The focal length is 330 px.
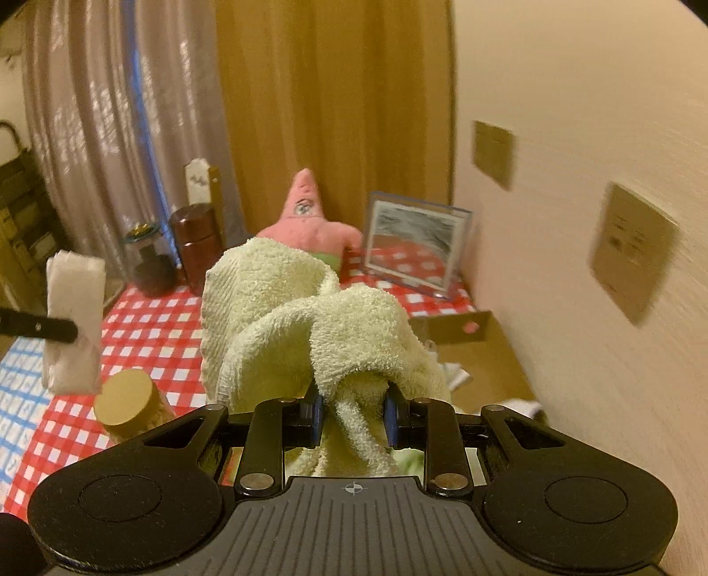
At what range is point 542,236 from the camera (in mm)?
352

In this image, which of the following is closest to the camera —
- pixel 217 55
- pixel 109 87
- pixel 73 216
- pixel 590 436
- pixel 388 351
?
pixel 388 351

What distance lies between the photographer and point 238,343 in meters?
0.12

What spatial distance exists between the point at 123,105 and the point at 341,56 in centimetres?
146.6

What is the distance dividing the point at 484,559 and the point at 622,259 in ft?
0.89

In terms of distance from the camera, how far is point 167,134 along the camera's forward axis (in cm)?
135.9

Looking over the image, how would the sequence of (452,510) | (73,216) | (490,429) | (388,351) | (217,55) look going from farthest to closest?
(73,216) → (217,55) → (388,351) → (490,429) → (452,510)

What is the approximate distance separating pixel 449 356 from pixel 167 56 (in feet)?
5.93

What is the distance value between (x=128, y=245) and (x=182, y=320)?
0.24 m

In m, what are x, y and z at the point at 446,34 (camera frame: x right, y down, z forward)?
(0.196, -0.567, 0.496)

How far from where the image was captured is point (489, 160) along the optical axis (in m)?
0.48

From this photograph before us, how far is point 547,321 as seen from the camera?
1.157ft

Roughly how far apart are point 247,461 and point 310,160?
2.370 ft

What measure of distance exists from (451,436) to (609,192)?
272 millimetres

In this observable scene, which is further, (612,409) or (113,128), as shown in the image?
(113,128)

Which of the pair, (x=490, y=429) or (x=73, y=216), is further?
(x=73, y=216)

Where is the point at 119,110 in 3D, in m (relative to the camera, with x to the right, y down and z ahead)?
(-1.250, -1.054, 1.212)

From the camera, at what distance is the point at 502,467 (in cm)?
6.4

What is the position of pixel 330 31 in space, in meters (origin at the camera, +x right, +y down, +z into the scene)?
(-0.045, -0.563, 0.502)

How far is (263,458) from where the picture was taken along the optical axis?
64mm

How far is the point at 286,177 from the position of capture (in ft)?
2.32

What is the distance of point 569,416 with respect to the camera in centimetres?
29.2

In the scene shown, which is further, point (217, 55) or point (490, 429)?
point (217, 55)
